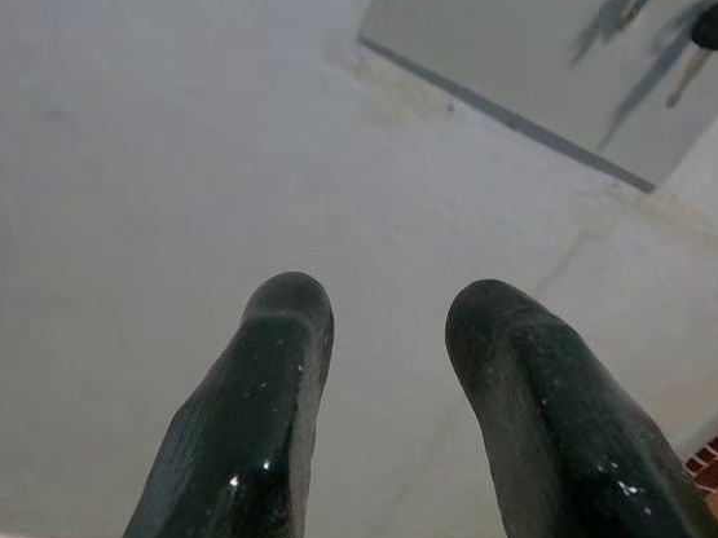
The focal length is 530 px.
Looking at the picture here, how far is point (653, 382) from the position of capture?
23.20 inches

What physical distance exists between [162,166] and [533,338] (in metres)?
0.42

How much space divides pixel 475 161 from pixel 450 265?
0.10m

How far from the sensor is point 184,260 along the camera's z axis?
1.580 feet

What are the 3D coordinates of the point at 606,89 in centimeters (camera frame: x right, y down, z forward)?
(19.7, -14.3, 41.5)

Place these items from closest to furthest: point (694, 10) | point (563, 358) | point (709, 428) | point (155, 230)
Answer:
point (563, 358)
point (694, 10)
point (155, 230)
point (709, 428)

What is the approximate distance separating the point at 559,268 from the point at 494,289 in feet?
1.45

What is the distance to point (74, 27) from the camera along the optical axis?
375 mm

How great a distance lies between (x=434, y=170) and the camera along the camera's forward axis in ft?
1.47

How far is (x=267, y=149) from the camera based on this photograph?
1.417 feet

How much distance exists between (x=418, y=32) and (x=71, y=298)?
1.288ft

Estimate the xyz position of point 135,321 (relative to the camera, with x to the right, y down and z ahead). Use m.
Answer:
(-0.218, 0.051, 0.513)

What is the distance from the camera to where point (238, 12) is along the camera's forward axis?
1.235 ft

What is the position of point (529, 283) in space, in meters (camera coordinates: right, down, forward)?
(0.166, 0.014, 0.512)

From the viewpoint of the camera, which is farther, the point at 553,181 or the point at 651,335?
the point at 651,335

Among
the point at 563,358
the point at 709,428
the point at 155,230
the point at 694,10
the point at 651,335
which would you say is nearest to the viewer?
the point at 563,358

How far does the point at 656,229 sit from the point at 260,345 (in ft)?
1.68

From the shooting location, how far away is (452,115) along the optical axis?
16.65 inches

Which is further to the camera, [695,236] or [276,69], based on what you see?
[695,236]

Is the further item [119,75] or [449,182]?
[449,182]

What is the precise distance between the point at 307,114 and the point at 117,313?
0.887 ft

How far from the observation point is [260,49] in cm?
39.1

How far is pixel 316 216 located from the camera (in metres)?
0.47
